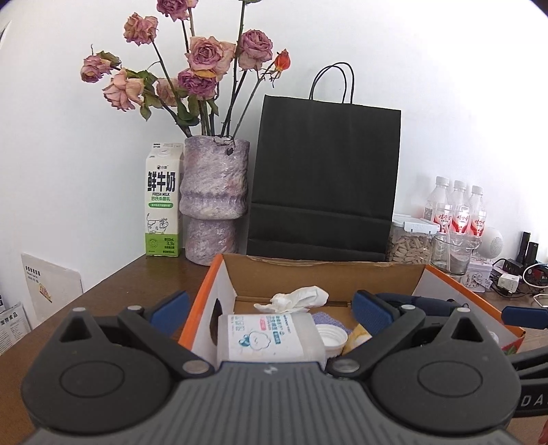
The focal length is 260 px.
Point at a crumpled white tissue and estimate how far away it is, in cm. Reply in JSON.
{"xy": [298, 299], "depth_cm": 32.3}
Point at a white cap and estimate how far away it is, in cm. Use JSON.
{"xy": [330, 337], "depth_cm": 22.5}
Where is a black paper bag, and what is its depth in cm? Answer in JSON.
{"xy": [322, 178], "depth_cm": 43.7}
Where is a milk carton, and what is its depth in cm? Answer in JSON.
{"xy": [160, 202], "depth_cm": 48.0}
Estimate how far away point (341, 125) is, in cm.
41.7
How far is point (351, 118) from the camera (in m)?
0.412
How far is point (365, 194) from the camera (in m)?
0.428
